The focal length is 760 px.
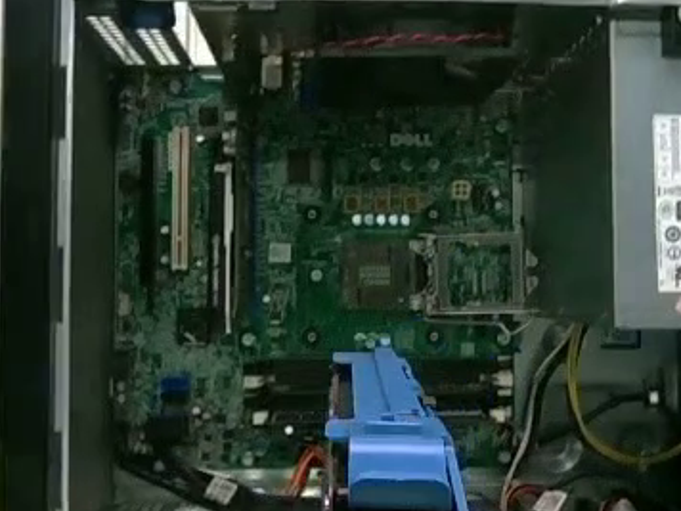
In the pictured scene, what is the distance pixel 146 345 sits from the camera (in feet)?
1.52

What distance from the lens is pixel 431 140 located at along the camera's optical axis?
47.5 cm

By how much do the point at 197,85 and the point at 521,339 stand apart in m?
0.26

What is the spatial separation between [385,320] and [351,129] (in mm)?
121

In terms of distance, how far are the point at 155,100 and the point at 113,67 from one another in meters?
0.03

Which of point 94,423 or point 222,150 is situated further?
point 222,150

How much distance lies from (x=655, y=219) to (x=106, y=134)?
30.1 centimetres

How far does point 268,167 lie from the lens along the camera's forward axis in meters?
0.47

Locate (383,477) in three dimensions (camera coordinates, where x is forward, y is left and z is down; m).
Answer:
(0.127, -0.007, 0.037)

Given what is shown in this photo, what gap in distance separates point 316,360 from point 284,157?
12.7 cm

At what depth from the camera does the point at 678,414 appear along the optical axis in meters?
0.48

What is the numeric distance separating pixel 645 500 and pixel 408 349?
0.523 feet

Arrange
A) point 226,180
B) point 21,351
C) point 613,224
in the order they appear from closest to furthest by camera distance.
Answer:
point 21,351 < point 613,224 < point 226,180

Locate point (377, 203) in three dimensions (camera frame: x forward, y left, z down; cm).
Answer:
(46.8, -2.3, -3.2)

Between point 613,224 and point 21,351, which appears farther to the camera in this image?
point 613,224

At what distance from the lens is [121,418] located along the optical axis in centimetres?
46.0

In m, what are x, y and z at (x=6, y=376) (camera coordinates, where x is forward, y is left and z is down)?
(0.307, 0.135, 0.049)

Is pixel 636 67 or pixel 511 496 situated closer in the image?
pixel 636 67

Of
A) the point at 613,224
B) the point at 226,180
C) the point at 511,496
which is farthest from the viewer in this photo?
the point at 511,496

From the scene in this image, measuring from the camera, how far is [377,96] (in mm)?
417

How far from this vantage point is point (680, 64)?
335 mm

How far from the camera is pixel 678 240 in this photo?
332mm

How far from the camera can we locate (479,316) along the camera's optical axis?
0.47m
